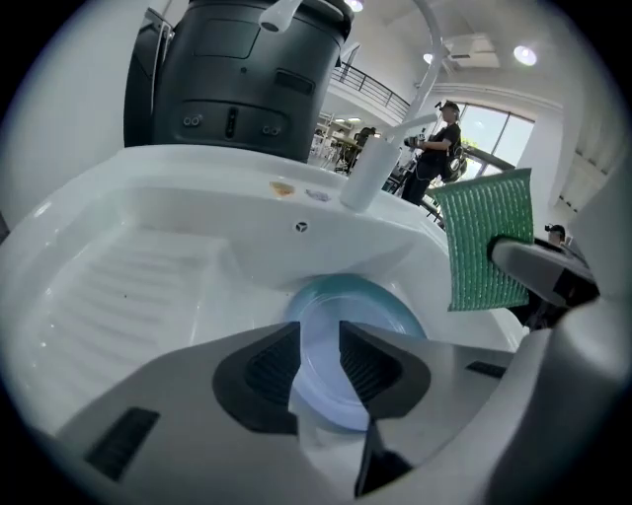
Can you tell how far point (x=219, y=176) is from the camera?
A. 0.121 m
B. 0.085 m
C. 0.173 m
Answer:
C. 0.173 m
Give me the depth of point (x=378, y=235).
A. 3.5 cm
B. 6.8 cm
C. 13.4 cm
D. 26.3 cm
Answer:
D. 26.3 cm
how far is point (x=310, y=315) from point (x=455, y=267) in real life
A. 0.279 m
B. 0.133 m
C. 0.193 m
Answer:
C. 0.193 m
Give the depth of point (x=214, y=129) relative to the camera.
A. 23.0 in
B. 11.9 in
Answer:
B. 11.9 in
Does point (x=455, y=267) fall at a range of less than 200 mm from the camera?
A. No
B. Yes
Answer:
B. Yes
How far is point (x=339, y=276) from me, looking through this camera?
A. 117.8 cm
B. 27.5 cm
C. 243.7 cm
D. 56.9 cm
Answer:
B. 27.5 cm
